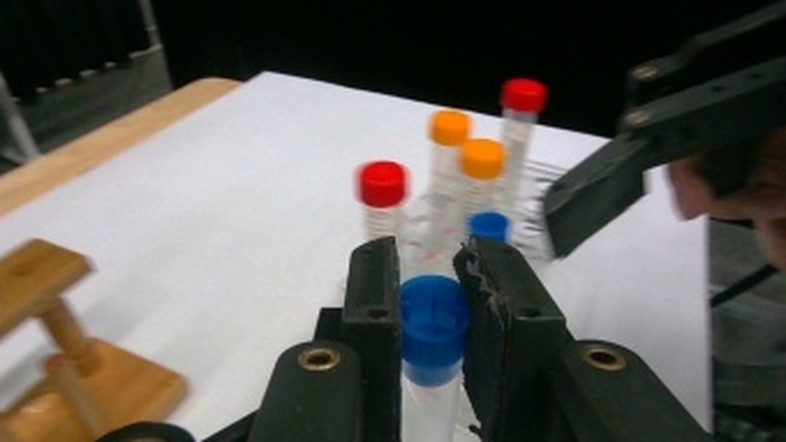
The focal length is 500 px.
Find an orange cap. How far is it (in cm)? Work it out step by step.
Pixel: (484, 153)
Opposite edges: (463, 159), (505, 159)
Apparent size = 505 - 463 = 42 px
True size ≈ 1.9 cm
Distance = focal length * true size / apparent size = 500 * 1.9 / 42 = 22.6 cm
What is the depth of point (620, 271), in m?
0.35
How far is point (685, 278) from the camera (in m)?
0.34
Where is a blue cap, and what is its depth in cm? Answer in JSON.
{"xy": [433, 297], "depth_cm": 9.2}
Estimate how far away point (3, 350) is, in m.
0.29
